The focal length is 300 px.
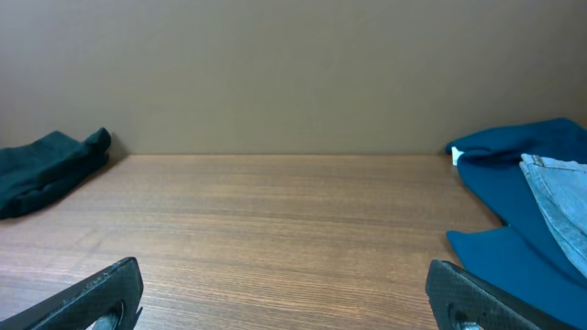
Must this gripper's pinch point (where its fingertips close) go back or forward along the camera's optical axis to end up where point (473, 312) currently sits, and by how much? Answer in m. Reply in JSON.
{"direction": "back", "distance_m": 0.021}

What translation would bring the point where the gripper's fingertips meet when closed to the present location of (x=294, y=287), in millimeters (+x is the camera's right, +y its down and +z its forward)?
(5, 99, 228)

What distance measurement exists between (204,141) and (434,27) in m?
0.50

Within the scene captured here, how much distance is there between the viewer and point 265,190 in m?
0.52

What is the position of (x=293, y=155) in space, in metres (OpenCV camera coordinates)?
(0.005, -0.019, 0.647)

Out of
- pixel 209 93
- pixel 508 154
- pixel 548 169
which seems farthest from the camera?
pixel 209 93

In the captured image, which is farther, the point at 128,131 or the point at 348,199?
the point at 128,131

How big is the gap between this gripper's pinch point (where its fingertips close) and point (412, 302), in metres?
0.26

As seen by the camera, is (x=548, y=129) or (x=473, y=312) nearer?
(x=473, y=312)

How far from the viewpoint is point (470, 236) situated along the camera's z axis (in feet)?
1.18

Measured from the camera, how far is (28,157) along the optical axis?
66.1cm

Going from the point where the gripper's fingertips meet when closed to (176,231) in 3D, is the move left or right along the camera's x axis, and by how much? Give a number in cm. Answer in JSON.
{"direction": "left", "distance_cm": 16.6}

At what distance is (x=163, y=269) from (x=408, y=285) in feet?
0.93

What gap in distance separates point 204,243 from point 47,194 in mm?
355

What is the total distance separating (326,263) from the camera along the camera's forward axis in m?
0.35

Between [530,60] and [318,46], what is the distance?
13.81 inches

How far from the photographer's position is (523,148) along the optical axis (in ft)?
1.54

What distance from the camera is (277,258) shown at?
0.37m

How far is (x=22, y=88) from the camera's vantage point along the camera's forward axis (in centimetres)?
71.0

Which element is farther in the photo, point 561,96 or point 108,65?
point 108,65

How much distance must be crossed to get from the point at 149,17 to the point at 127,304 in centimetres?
62.5

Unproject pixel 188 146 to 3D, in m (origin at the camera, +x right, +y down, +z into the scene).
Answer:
(-0.238, -0.042, 0.694)

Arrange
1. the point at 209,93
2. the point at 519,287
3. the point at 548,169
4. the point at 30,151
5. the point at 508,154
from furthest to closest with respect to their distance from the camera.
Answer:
the point at 30,151
the point at 209,93
the point at 508,154
the point at 548,169
the point at 519,287

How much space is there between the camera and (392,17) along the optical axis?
0.49 m

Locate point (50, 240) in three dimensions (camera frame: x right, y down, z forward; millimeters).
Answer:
(-356, 114, 437)

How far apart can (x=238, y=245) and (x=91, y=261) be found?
19.5 cm

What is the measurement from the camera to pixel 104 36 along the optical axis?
606 millimetres
